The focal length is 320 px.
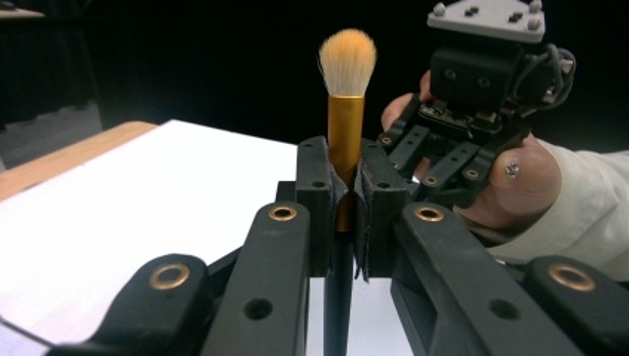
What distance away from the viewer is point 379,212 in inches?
3.27

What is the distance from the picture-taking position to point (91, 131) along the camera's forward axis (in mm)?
1985

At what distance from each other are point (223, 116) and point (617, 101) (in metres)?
1.186

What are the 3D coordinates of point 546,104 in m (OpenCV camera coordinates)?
(0.128, -0.041, 0.176)

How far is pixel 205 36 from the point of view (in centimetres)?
117.0

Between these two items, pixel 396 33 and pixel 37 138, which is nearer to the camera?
pixel 396 33

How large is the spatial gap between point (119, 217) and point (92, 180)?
0.327 feet

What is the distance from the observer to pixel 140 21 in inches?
48.59

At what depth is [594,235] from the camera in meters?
0.241

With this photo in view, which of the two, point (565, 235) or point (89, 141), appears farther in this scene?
point (89, 141)

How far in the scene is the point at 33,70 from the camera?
74.83 inches

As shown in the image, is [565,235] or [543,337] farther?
[565,235]

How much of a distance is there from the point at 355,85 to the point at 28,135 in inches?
96.74

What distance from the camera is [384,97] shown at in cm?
101.0

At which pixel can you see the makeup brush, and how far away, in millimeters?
(346, 111), 98 millimeters

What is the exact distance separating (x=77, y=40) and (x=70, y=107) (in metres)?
0.440

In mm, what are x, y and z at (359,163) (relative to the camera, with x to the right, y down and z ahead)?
(14, -5, 102)

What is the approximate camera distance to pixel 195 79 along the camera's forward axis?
1.259 metres
